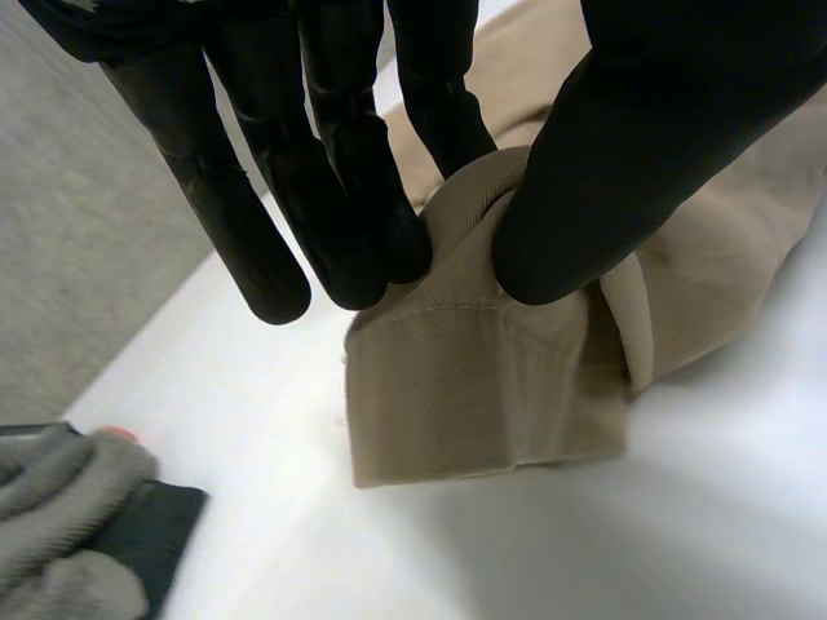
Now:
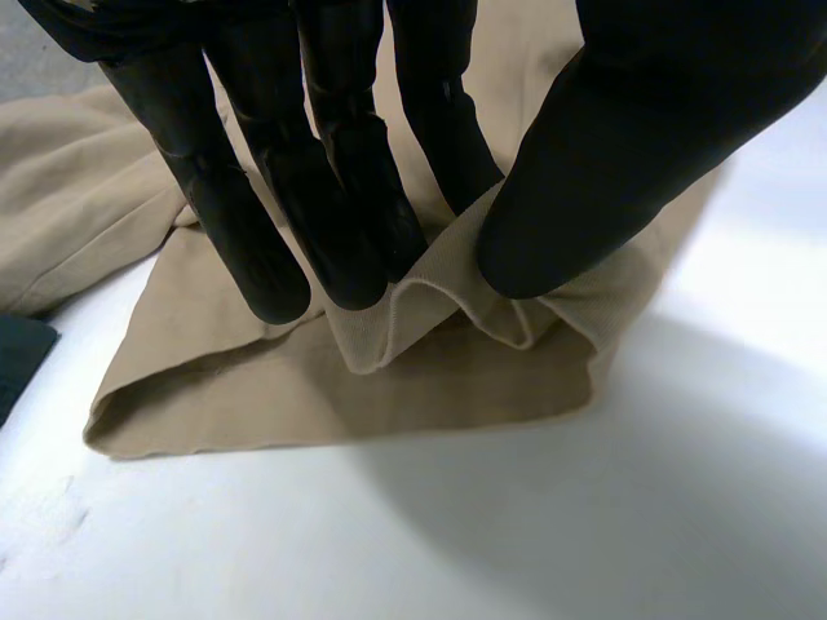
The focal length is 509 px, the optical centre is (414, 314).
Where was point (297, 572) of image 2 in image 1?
out of view
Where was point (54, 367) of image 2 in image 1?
[216, 531]
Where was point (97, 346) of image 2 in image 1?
[251, 509]
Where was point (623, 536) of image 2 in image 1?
out of view
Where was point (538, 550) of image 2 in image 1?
out of view
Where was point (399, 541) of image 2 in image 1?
out of view
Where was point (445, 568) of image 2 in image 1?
out of view
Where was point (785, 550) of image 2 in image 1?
out of view
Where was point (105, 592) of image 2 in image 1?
out of view
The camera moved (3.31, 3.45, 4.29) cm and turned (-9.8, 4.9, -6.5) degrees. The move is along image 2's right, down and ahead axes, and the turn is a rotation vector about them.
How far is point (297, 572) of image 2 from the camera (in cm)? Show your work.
In image 1: out of view, so can't triangulate
Estimated depth ≈ 15.7 cm
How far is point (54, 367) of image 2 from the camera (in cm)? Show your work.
In image 1: (216, 531)
Lens distortion: small
With the camera's turn undone = (216, 531) rotated by (9.8, -4.9, 6.5) degrees = (158, 415)
Parallax in x = 158 - 54 = 104 px
Pixels from centre = 158 - 414 = -256 px
Depth = (focal length × move right - pixels from centre × move ahead) / parallax = (509 × 3.31 - (-256) × 4.29) / 104 = (1684.79 - (-1098.24)) / 104 = 2783.03 / 104 = 26.8 cm
